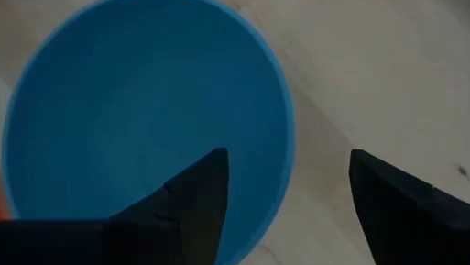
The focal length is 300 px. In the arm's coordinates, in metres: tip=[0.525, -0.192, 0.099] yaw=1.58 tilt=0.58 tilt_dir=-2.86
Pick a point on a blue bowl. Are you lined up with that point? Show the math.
Blue bowl: at (150, 87)
Spot straight below the gripper: (291, 164)
Error right in the picture: about -0.093 m
Error up in the picture: about 0.050 m
Picture right, in the arm's axes = (cos(yaw), sin(yaw)) = (cos(1.58), sin(1.58)) = (-0.009, 1.000)
Picture up, in the arm's axes = (-sin(yaw), cos(yaw)) = (-1.000, -0.009)
Move = error right * picture right + error up * picture up = -0.093 * (-0.009, 1.000) + 0.050 * (-1.000, -0.009) = (-0.049, -0.093) m
New position = tip + move = (0.525, -0.192) + (-0.049, -0.093) = (0.476, -0.285) m
Distance to move = sqrt((-0.049)^2 + (-0.093)^2) = 0.105 m
Lined up (within 0.02 m)? 0.105 >= 0.02, so no
